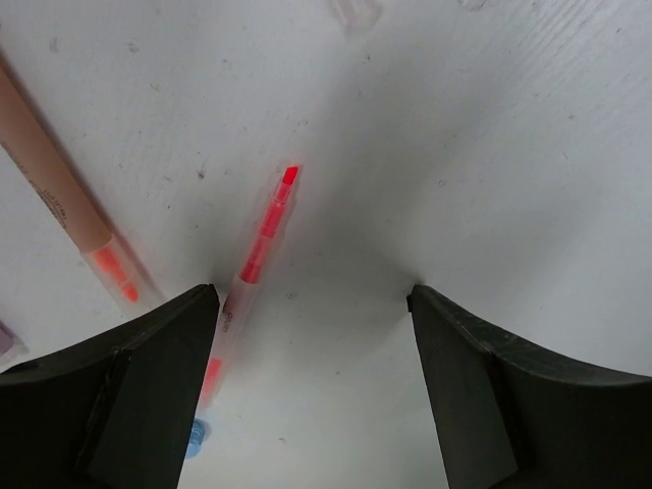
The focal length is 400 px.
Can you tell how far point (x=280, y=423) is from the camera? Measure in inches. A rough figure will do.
approximately 8 inches

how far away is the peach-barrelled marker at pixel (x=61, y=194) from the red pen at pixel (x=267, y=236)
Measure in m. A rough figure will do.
approximately 0.06 meters

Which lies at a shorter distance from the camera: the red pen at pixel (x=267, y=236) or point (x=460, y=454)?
point (x=460, y=454)

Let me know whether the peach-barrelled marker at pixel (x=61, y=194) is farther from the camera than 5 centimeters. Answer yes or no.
yes

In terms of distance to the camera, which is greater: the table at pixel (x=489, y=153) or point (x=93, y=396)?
the table at pixel (x=489, y=153)

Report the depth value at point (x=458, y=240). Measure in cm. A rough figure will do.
approximately 13 centimeters

